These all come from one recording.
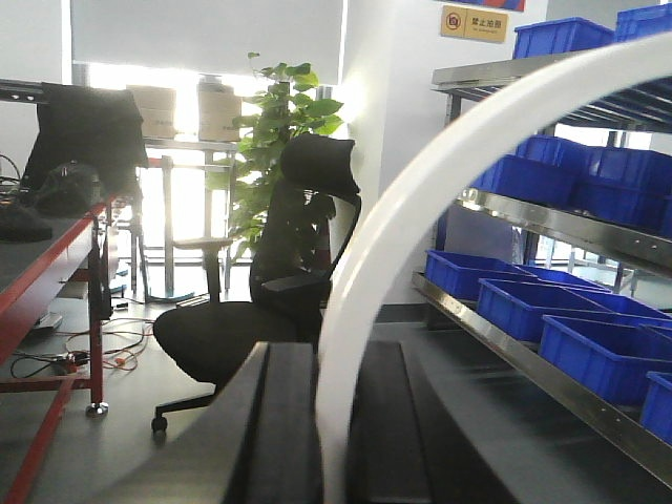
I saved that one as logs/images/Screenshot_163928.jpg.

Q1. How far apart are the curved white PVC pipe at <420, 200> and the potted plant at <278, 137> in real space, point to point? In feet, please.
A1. 9.7 ft

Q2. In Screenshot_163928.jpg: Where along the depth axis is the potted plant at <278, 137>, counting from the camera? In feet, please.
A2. 9.8 ft

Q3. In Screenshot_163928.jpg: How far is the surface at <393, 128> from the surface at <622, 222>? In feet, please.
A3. 3.7 ft

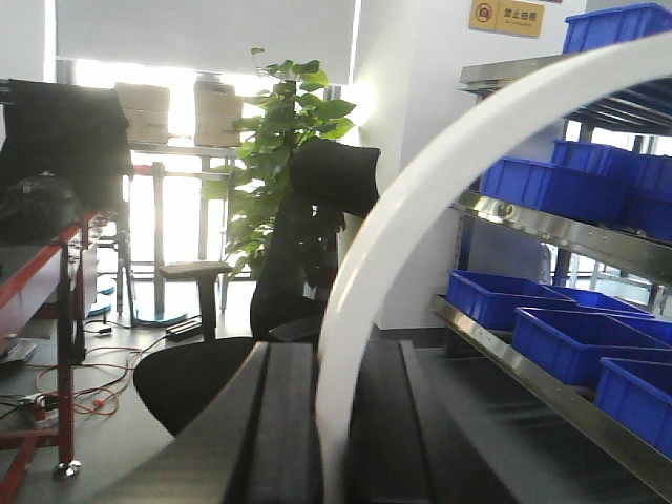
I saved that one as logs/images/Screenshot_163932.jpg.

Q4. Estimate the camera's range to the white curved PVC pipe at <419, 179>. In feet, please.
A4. 0.3 ft

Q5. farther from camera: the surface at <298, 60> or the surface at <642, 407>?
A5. the surface at <298, 60>

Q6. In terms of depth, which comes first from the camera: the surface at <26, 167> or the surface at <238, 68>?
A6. the surface at <26, 167>

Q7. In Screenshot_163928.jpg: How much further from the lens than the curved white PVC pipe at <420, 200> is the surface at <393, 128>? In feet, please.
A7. 8.4 ft

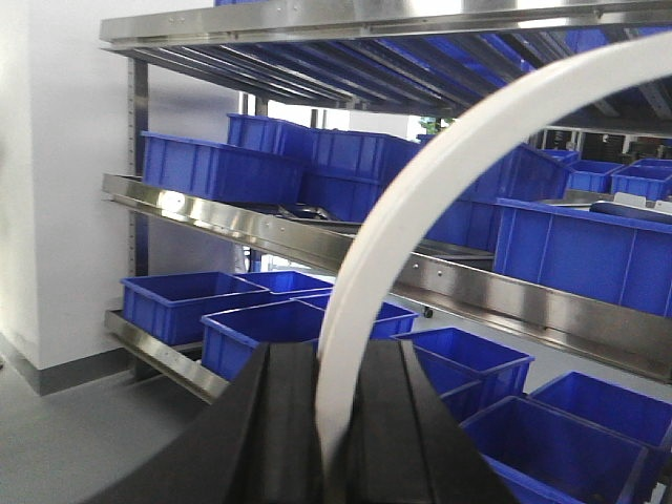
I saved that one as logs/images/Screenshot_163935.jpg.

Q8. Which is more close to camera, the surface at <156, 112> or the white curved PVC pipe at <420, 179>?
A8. the white curved PVC pipe at <420, 179>

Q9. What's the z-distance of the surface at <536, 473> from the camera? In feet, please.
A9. 4.5 ft

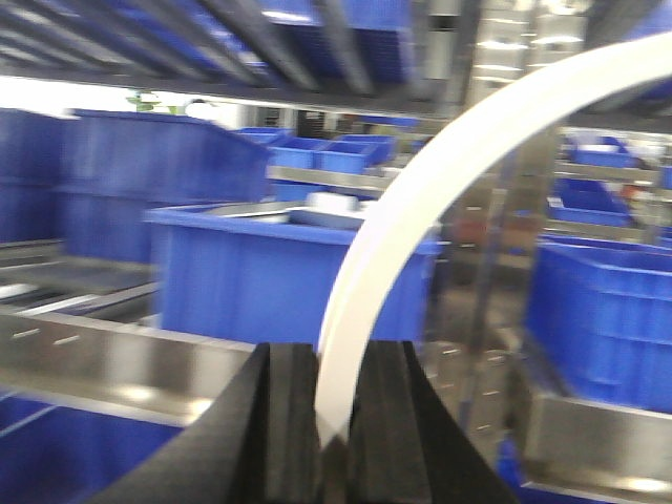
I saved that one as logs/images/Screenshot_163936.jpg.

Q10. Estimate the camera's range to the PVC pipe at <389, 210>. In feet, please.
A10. 0.3 ft

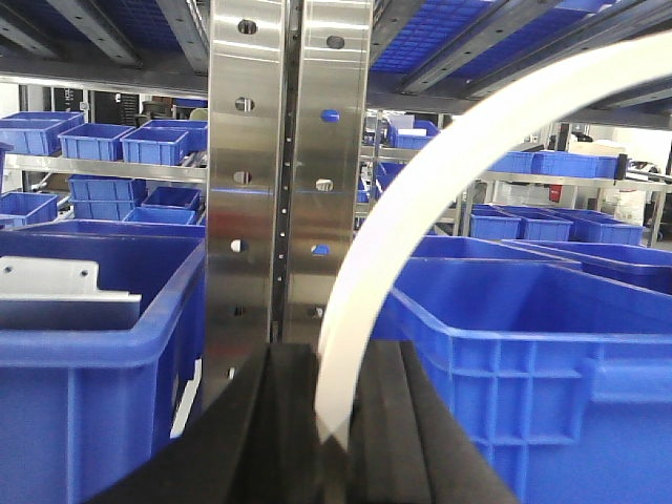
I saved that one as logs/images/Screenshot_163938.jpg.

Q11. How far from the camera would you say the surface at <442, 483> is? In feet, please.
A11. 0.2 ft

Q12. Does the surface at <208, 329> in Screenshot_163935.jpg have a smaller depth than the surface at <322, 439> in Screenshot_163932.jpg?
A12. no

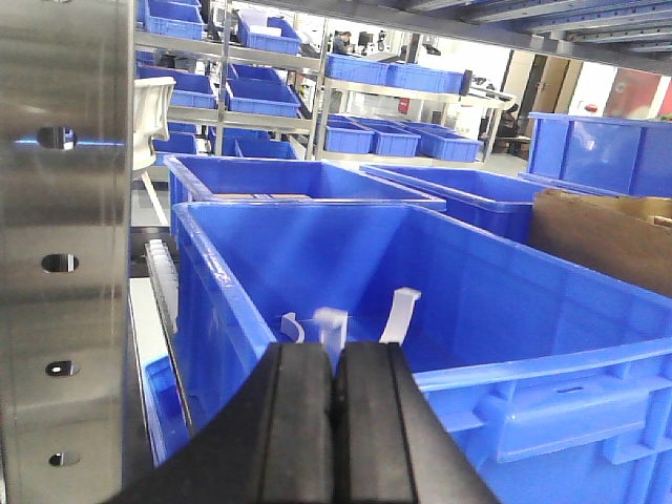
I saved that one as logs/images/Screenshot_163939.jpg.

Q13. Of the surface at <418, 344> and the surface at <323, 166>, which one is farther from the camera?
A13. the surface at <323, 166>

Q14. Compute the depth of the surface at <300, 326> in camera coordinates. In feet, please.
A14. 2.2 ft

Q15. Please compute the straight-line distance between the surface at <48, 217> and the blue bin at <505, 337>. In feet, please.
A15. 1.5 ft

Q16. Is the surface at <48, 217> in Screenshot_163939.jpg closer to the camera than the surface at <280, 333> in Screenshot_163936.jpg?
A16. yes

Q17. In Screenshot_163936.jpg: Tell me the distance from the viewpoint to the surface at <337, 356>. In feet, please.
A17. 0.3 ft

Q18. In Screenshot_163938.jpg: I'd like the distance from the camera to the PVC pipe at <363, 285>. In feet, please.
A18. 0.3 ft

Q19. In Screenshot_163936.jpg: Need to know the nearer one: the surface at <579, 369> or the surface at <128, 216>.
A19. the surface at <579, 369>

